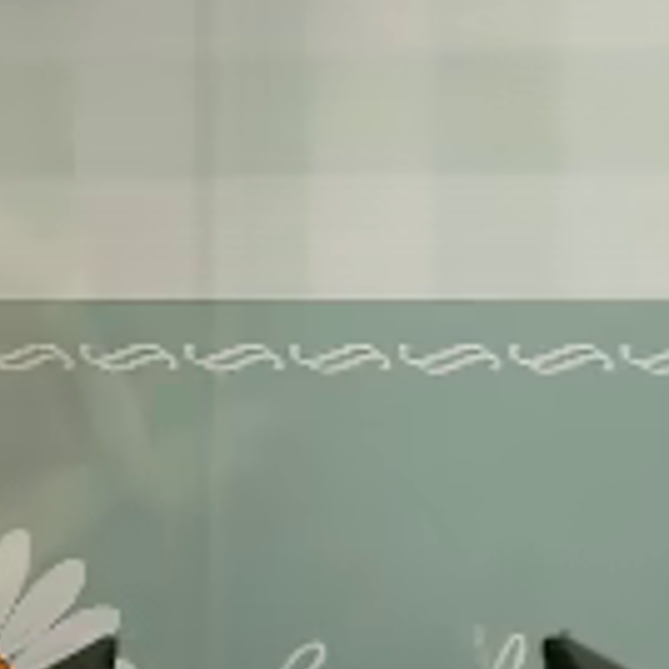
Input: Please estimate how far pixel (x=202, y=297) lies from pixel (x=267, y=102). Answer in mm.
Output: 68 mm.
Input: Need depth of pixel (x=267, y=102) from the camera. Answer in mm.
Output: 391 mm.
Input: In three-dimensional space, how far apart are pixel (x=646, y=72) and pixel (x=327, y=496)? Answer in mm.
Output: 173 mm.
